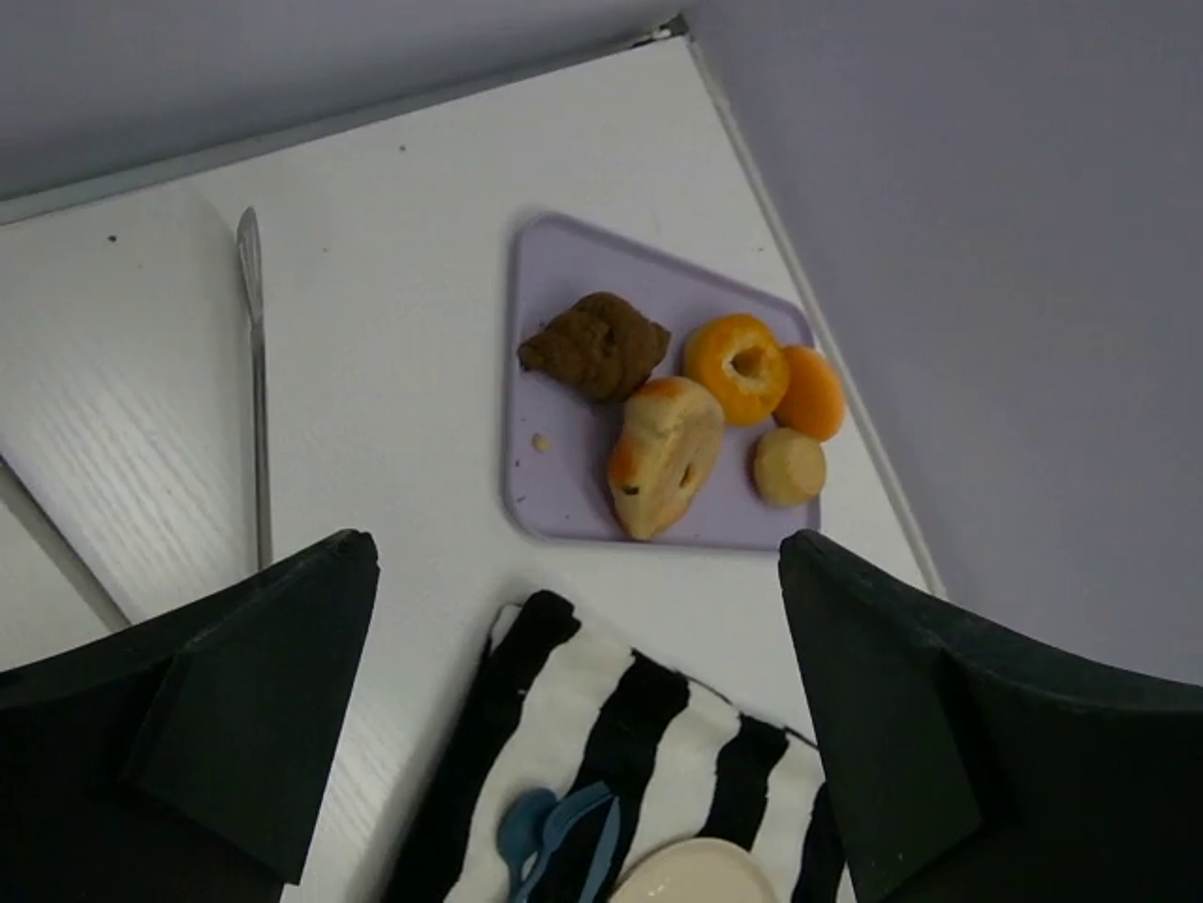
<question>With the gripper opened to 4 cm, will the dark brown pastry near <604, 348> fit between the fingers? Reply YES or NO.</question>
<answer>NO</answer>
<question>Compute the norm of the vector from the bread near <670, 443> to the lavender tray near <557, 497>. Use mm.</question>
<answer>Approx. 83 mm</answer>
